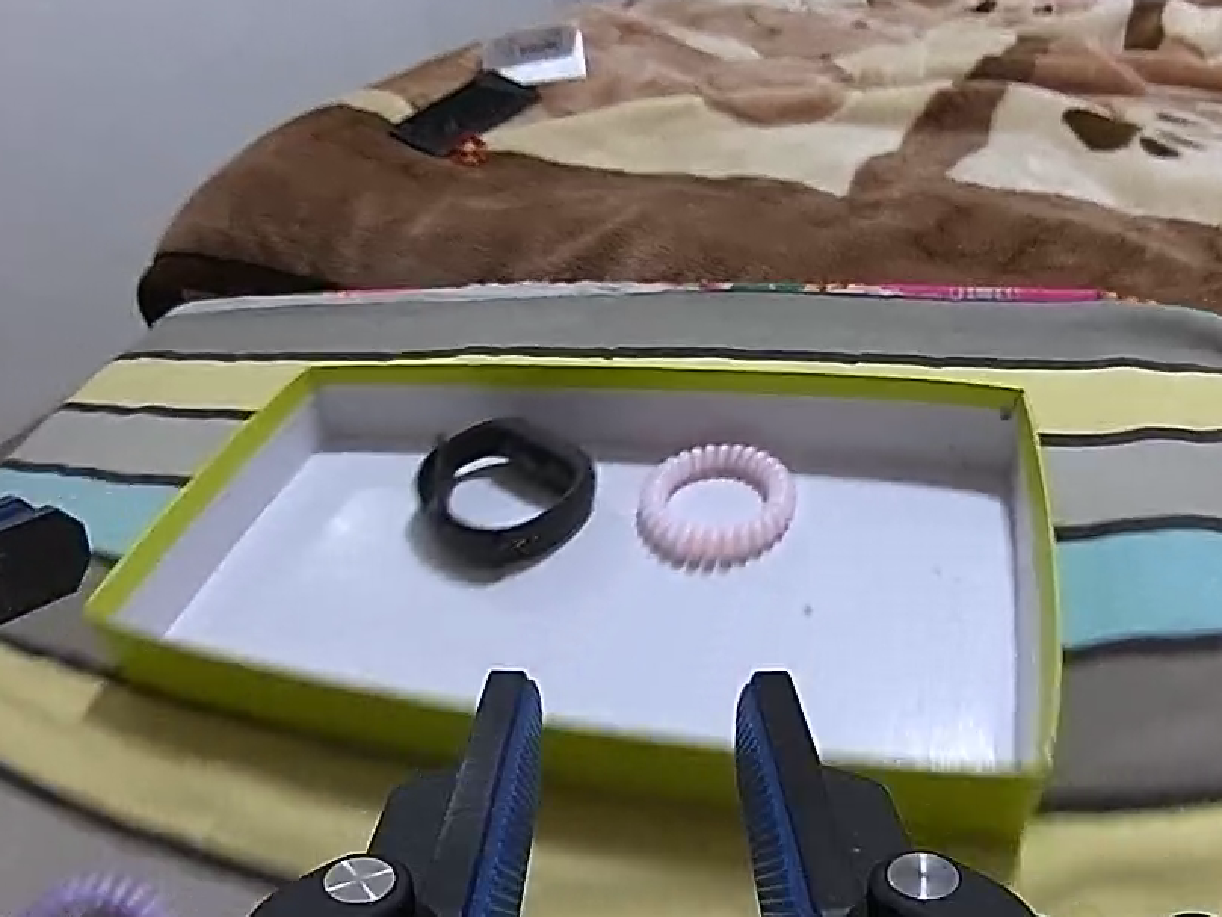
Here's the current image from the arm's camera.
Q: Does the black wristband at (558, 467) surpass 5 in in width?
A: No
